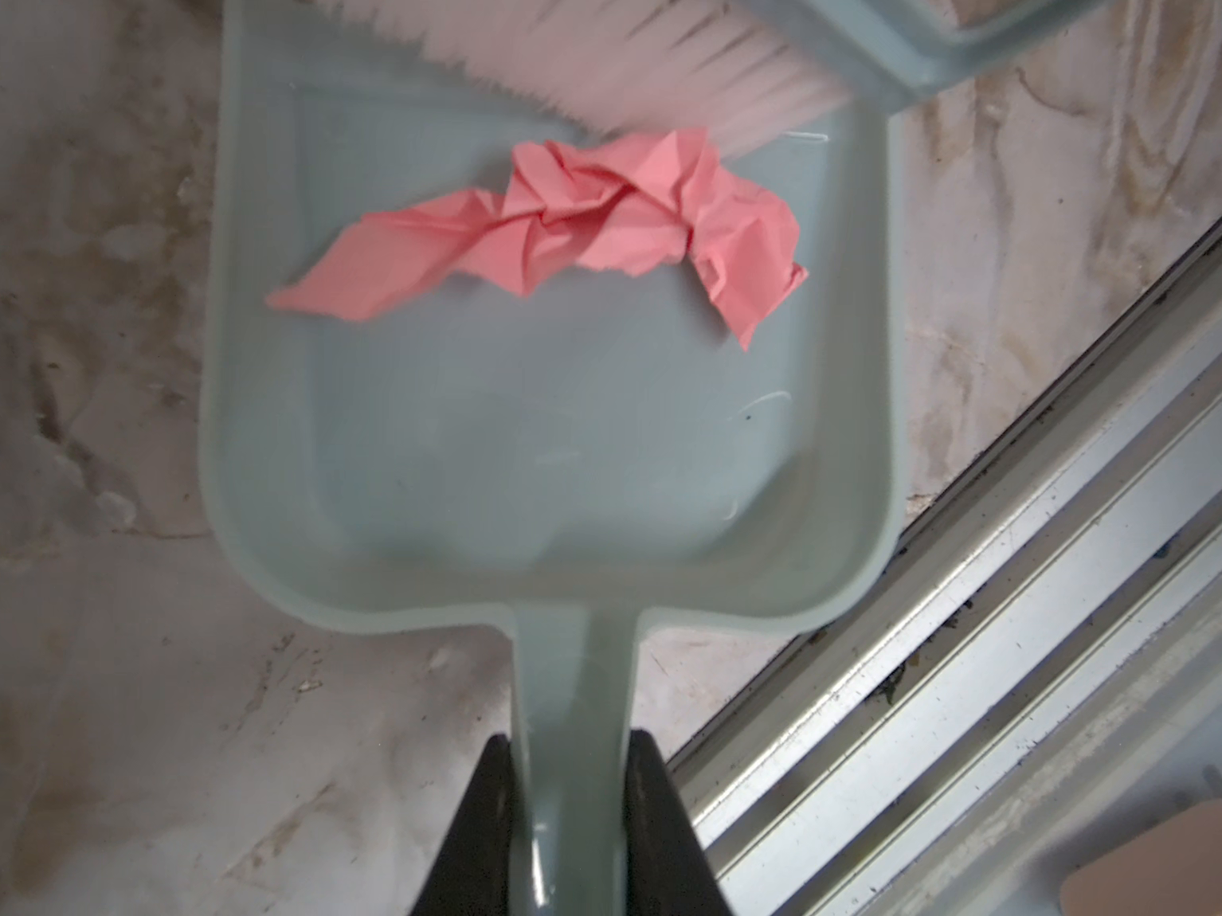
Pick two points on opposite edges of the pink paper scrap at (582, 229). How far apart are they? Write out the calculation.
Physical size ≈ 8.7 cm
Edges: (366, 214), (796, 244)
Apparent size = √((796 − 366)² + (244 − 214)²) = 431 px
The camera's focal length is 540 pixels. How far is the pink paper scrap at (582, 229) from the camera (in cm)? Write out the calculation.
Distance from the camera = focal length × physical size ÷ apparent size = 540 × 8.7 ÷ 431 = 10.9 cm
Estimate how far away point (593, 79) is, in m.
0.095
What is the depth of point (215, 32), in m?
0.107
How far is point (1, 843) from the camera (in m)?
0.129
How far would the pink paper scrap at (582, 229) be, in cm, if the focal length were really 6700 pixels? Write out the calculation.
Distance from the camera = focal length × physical size ÷ apparent size = 6700 × 8.7 ÷ 431 = 135.2 cm
